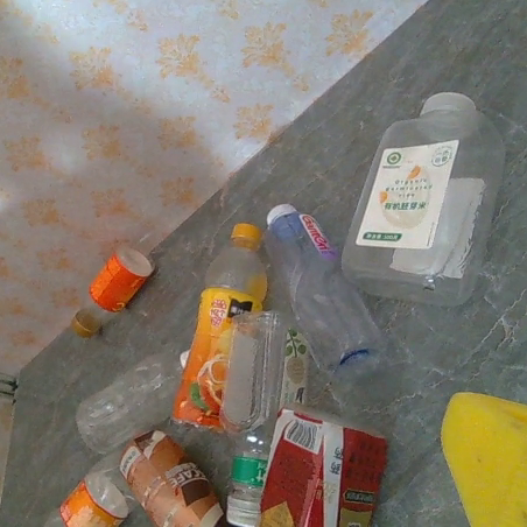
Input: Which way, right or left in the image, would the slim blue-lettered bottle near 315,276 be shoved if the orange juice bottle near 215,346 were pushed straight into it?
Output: right
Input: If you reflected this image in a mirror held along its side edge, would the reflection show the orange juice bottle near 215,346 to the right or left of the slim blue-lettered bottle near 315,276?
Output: right
